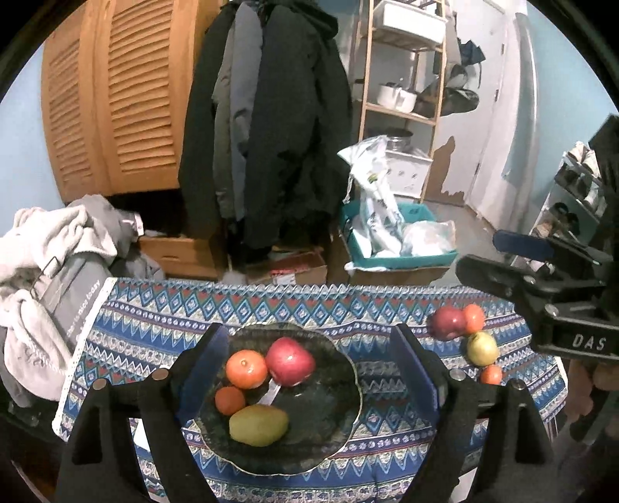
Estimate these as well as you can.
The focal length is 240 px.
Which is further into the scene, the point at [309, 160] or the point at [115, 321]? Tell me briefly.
My answer is the point at [309, 160].
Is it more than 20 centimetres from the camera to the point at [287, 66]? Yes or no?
yes
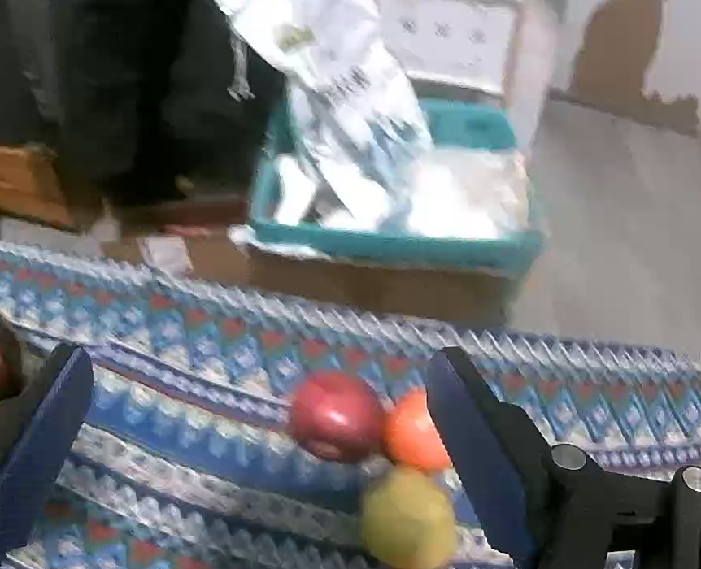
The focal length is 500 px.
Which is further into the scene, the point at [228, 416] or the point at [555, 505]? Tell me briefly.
My answer is the point at [228, 416].
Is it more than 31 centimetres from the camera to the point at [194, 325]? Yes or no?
yes
